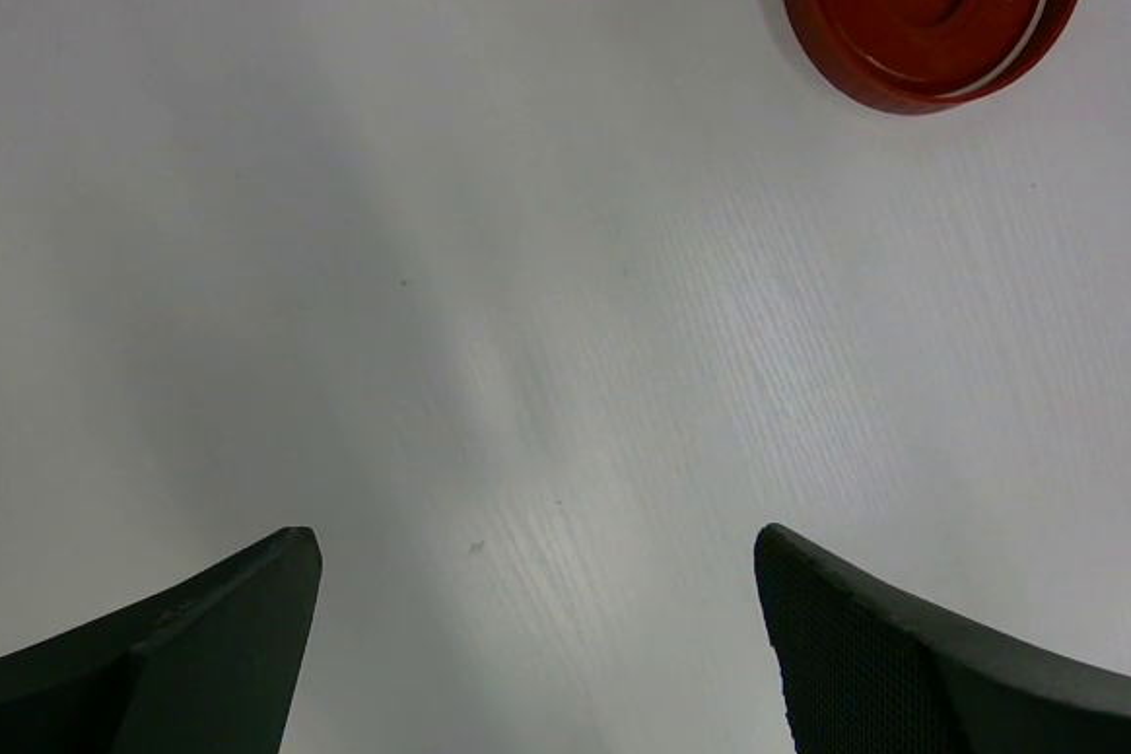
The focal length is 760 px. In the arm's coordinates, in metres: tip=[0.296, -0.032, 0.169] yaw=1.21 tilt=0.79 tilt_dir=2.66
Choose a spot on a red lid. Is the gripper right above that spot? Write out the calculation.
Red lid: at (910, 47)
Where the gripper would land: (488, 464)
Gap right in the image ≈ 0.166 m
Gap up in the image ≈ 0.161 m
Image right, in the arm's axes = (cos(yaw), sin(yaw)) = (cos(1.21), sin(1.21)) = (0.353, 0.936)
Image up, in the arm's axes = (-sin(yaw), cos(yaw)) = (-0.936, 0.353)
Move = gap right × image right + gap up × image up = 0.166 × (0.353, 0.936) + 0.161 × (-0.936, 0.353) = (-0.092, 0.212) m
Goal = tip + move = (0.296, -0.032) + (-0.092, 0.212) = (0.204, 0.180) m
Length of the move = √((-0.092)² + 0.212²) = 0.231 m
Lined up (within 0.02 m)? 0.231 ≥ 0.02, so no
